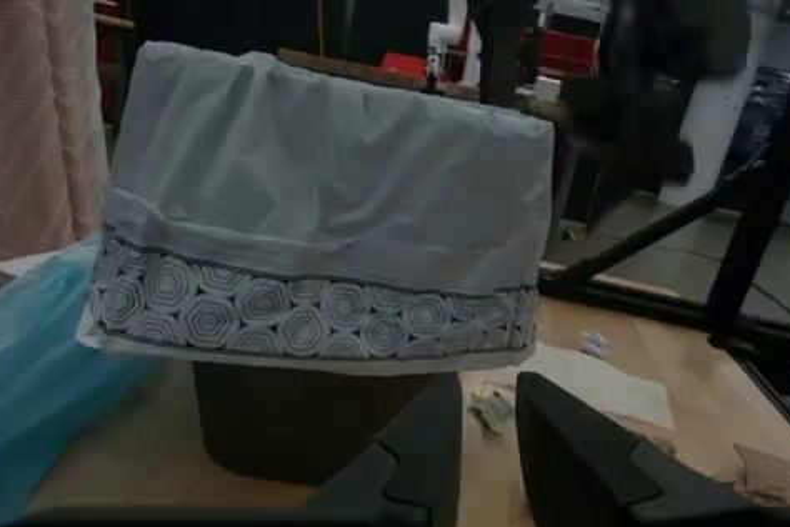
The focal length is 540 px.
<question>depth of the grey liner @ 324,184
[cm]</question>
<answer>Approximately 23.2 cm</answer>
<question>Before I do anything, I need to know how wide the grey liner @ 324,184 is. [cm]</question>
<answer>Approximately 12.5 cm</answer>
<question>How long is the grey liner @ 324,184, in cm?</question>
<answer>Approximately 19.1 cm</answer>
